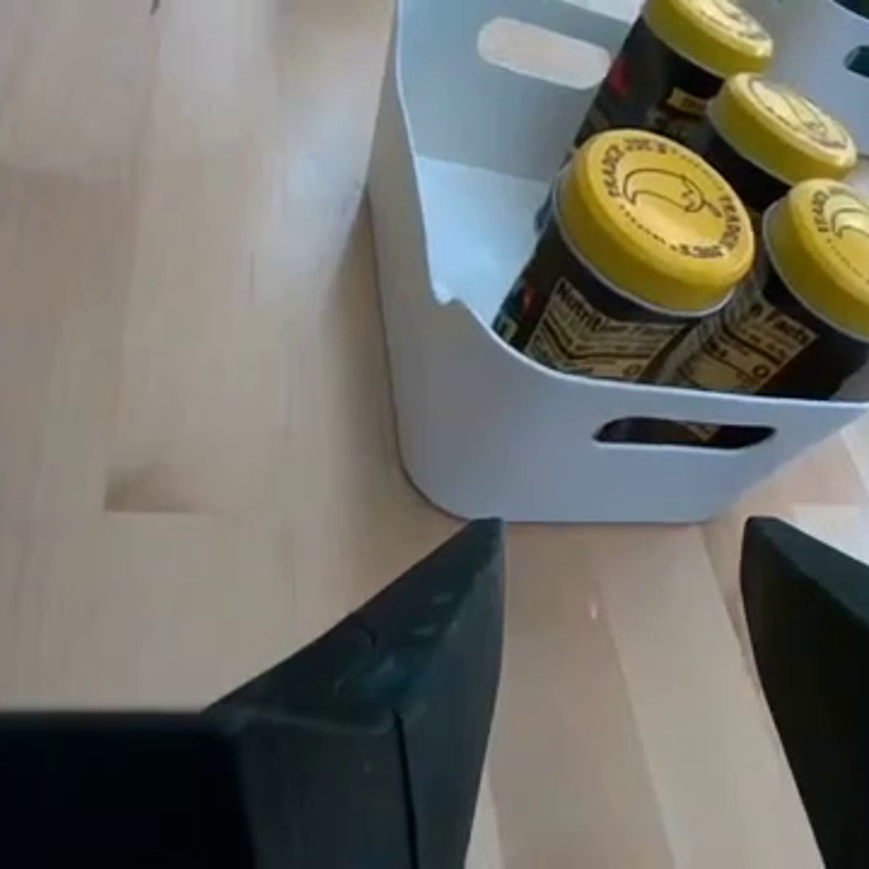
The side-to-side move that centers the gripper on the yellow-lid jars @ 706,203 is 2.7 cm right.
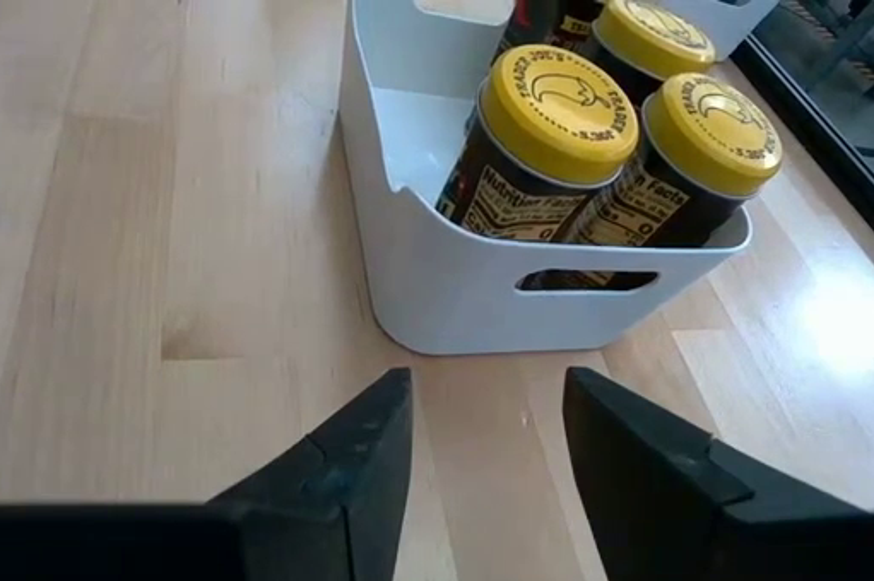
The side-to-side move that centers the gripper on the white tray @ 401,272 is 2.4 cm left.
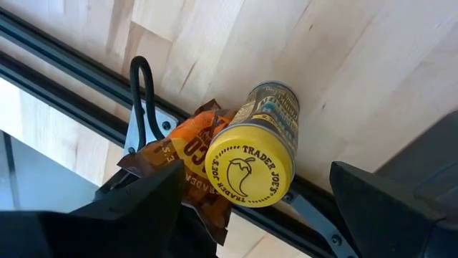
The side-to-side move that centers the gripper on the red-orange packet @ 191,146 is 3.8 cm left.
